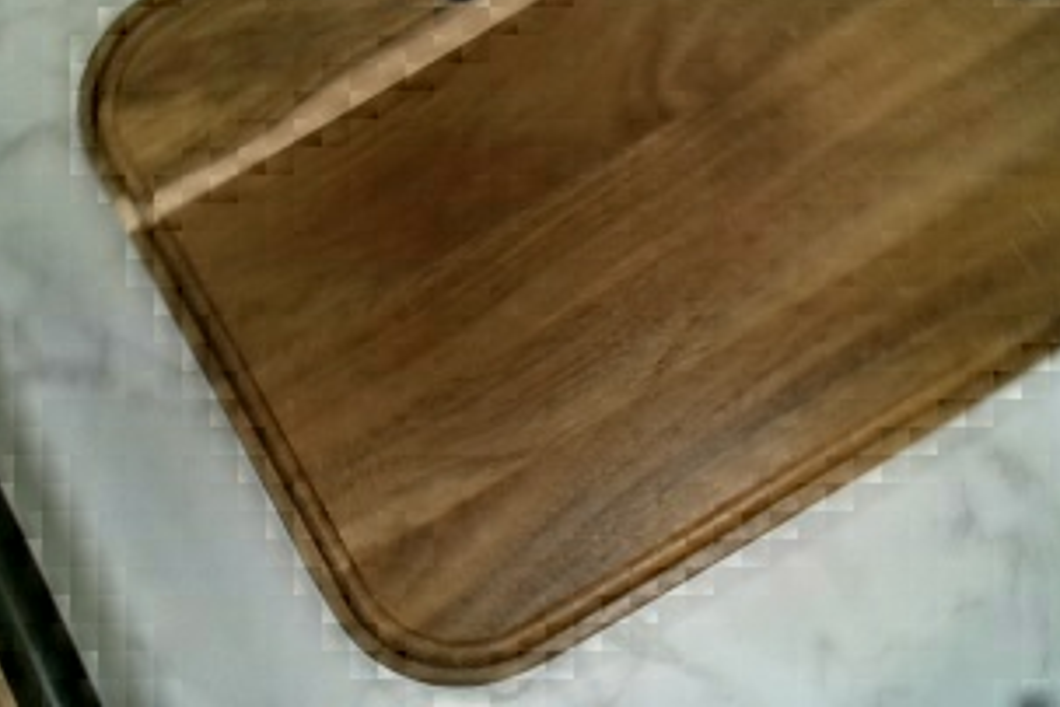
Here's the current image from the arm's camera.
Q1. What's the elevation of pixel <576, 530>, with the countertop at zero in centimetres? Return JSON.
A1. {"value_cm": 1.5}

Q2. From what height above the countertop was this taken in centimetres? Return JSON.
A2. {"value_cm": 42.4}

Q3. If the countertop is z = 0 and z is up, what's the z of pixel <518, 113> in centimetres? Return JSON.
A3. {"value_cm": 1.9}

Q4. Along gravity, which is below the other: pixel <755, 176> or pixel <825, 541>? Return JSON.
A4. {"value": "pixel <825, 541>"}

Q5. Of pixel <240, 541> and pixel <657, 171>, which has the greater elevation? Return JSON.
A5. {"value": "pixel <657, 171>"}

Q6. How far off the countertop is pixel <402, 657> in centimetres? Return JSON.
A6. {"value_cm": 1.6}

